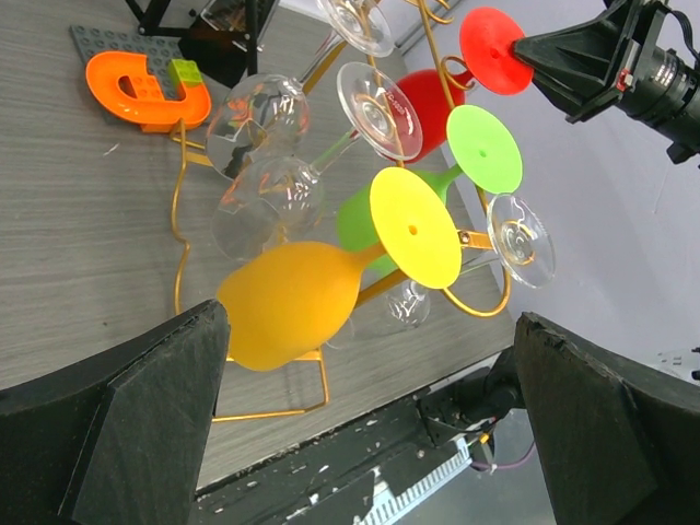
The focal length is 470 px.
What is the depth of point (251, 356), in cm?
33.3
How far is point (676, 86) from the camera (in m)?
0.40
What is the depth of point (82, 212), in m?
0.47
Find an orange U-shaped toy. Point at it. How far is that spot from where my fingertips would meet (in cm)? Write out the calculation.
Where the fingertips would meet: at (372, 322), depth ~ 14.9 cm
Orange U-shaped toy: at (123, 86), depth ~ 54.3 cm
Forward = object depth - fingertip depth = 54.3 - 14.9 = 39.4 cm
Right of the fingertips ~ -29.8 cm
Down from the fingertips ~ -22.3 cm
Distance = sqrt(forward**2 + right**2 + down**2) = sqrt(39.4**2 + (-29.8)**2 + (-22.3)**2) = 54.2 cm
